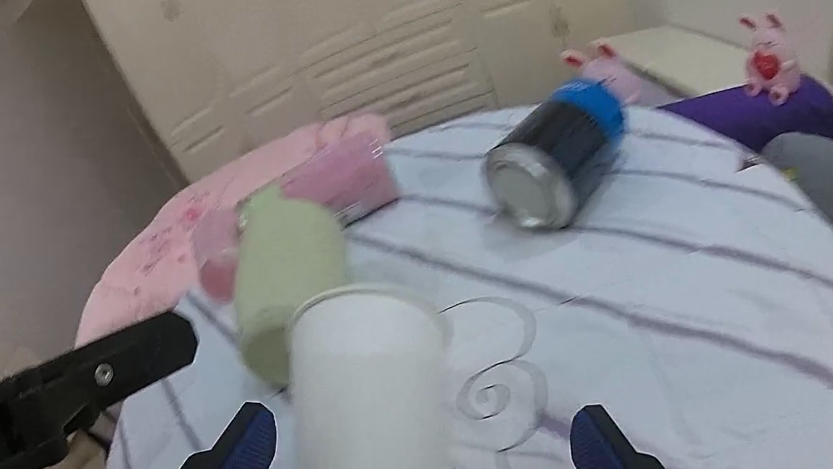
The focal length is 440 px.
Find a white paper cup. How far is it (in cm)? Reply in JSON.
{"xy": [367, 348], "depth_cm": 15.9}
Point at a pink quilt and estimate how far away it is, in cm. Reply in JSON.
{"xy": [150, 277], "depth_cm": 92.6}
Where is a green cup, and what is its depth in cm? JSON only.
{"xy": [292, 242], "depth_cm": 25.3}
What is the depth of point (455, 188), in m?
0.354
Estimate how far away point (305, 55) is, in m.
1.707
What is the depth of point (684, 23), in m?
1.216
